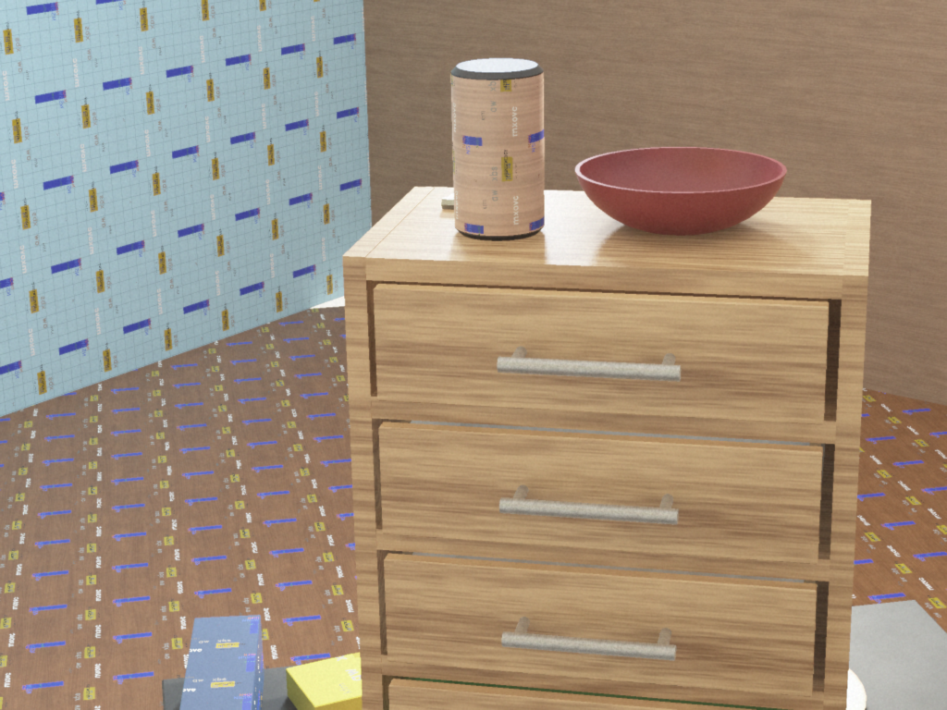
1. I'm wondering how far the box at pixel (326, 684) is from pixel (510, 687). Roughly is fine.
27 cm.
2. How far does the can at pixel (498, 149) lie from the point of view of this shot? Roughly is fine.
130 cm.
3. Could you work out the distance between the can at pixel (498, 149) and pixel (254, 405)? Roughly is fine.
411 cm.
